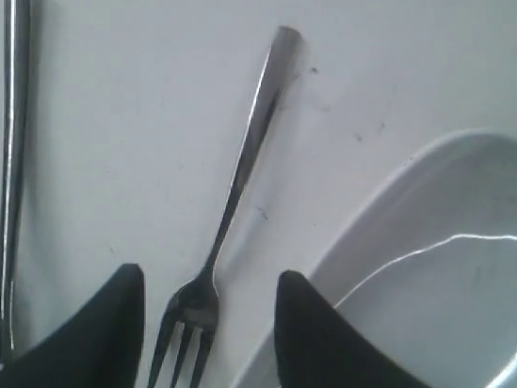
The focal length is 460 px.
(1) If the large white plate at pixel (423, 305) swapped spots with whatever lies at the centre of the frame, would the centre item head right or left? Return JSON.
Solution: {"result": "right"}
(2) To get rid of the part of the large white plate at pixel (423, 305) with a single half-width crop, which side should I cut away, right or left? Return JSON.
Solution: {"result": "right"}
